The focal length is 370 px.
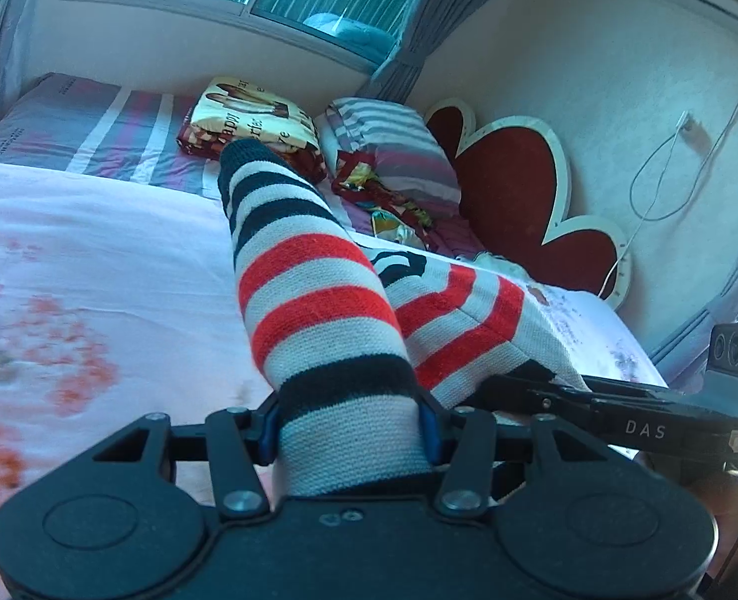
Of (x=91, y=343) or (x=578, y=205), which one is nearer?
(x=91, y=343)

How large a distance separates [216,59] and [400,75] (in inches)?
34.98

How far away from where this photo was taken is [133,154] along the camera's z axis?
32.59 inches

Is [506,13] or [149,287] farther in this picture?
[506,13]

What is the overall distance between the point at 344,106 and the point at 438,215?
2.140 feet

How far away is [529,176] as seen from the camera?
138.0 centimetres

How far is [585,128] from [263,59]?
1.40 metres

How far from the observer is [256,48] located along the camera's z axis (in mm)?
1299

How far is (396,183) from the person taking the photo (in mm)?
1306

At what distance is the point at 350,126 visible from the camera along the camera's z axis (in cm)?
139.5

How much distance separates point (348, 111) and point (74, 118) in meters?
1.09

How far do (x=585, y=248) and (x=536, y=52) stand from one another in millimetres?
1040

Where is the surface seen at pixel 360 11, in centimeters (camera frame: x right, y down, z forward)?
(-2.7, -159.5, 159.6)

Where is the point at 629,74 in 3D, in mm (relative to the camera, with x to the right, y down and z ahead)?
(1075, -924, 1022)

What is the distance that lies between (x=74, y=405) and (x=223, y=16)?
1.67 metres

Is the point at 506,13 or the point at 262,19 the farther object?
the point at 506,13

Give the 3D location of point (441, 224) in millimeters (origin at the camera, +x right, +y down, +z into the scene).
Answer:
(290, -304, 1450)

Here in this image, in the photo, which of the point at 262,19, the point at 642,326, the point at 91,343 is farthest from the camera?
the point at 262,19

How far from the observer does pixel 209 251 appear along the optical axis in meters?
0.31

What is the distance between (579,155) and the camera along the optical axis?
1.26 meters

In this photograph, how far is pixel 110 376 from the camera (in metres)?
0.18

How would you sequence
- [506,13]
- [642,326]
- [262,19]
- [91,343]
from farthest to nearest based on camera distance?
[506,13] → [262,19] → [642,326] → [91,343]

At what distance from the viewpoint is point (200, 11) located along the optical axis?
3.551ft
